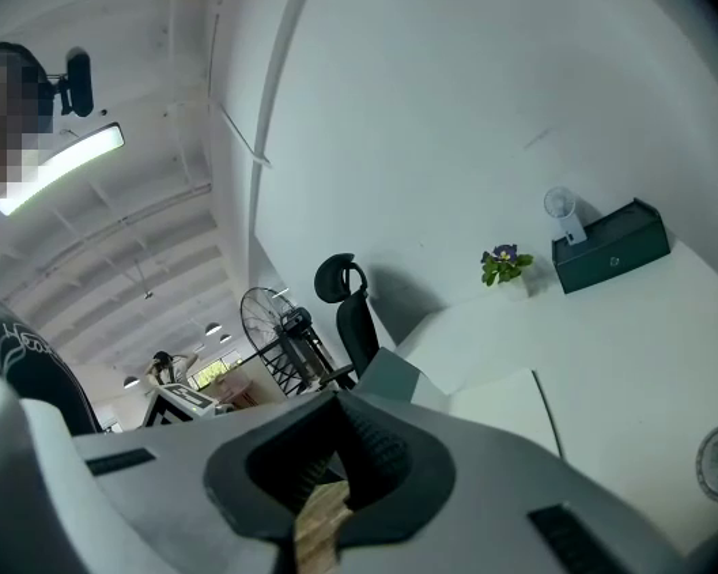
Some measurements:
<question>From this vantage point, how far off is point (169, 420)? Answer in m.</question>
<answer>Approx. 0.13 m</answer>
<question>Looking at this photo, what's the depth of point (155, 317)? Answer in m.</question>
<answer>Approx. 3.29 m</answer>
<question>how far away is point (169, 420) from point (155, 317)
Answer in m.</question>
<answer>Approx. 5.35 m</answer>
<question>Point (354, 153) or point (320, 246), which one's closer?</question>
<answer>Point (354, 153)</answer>
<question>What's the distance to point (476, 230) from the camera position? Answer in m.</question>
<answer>Approx. 0.55 m</answer>
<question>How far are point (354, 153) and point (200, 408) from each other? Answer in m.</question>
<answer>Approx. 0.85 m</answer>
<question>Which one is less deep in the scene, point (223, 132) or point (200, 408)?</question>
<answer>Point (200, 408)</answer>
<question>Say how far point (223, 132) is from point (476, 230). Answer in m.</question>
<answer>Approx. 2.00 m</answer>
